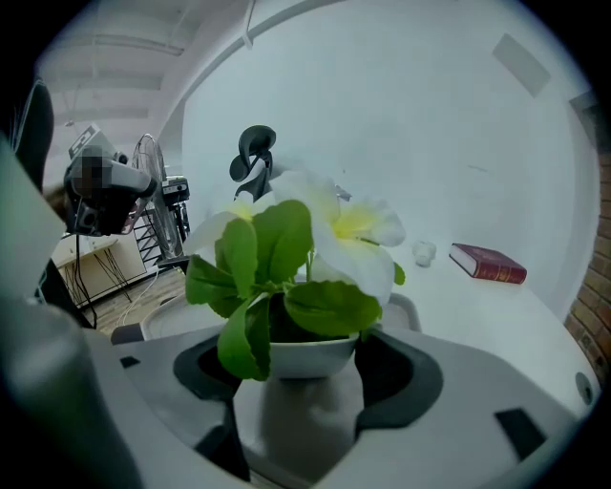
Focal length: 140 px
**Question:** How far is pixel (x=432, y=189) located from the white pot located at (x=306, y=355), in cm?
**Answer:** Just about 54.4 centimeters.

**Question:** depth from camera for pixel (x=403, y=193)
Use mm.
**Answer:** Maybe 402 millimeters.

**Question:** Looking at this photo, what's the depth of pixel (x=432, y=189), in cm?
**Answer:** It's roughly 35.0 centimeters from the lens.

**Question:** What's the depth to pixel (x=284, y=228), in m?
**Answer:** About 0.071 meters from the camera.

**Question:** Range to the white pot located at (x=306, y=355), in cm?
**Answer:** 7.2 centimeters or so.

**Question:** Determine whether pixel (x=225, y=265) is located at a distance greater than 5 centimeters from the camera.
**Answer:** yes

